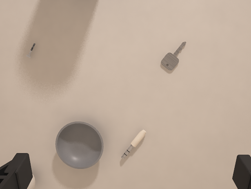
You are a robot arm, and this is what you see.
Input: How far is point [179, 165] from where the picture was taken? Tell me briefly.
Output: Maybe 0.420 meters.
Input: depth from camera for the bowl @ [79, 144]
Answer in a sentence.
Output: I'd estimate 0.426 meters.
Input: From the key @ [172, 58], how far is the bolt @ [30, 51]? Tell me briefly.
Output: About 0.235 meters apart.
